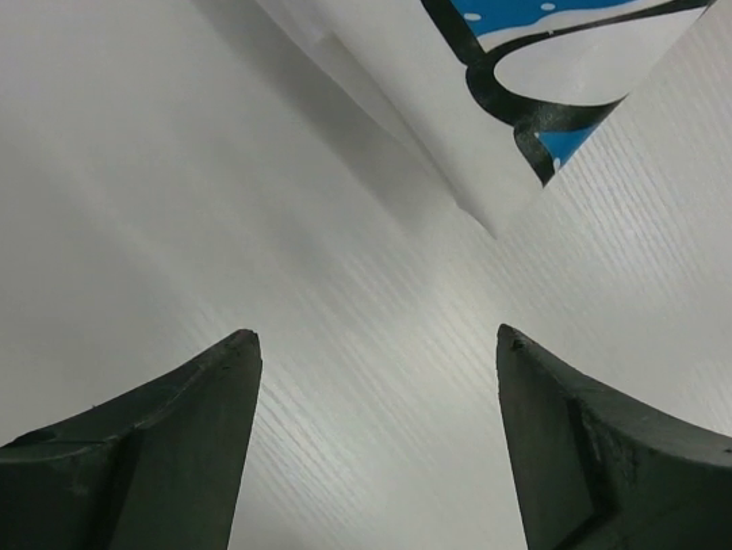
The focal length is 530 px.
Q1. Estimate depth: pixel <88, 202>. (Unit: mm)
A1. around 208 mm

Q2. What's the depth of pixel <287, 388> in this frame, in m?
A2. around 0.229 m

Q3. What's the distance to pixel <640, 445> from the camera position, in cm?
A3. around 6.9 cm

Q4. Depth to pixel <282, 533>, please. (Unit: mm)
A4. around 245 mm

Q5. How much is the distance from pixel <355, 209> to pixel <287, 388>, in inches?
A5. around 3.2 in

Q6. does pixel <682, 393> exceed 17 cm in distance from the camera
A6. yep

